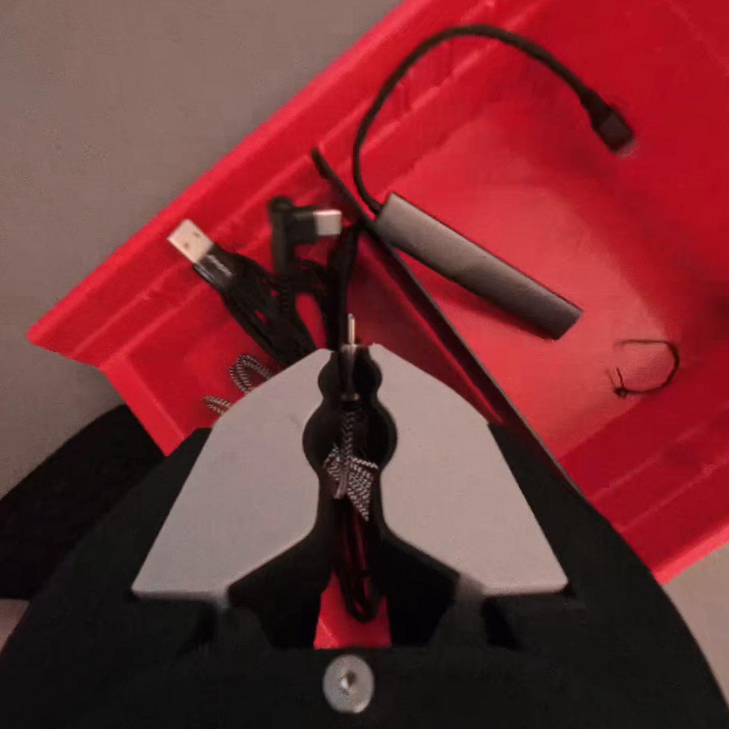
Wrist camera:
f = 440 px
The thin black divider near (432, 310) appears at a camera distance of 19.3 centimetres.
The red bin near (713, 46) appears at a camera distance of 17.0 centimetres.
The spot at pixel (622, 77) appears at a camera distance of 20.6 centimetres.
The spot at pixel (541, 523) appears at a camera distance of 7.4 centimetres.
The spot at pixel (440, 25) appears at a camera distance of 17.3 centimetres.
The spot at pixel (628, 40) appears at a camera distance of 19.4 centimetres.
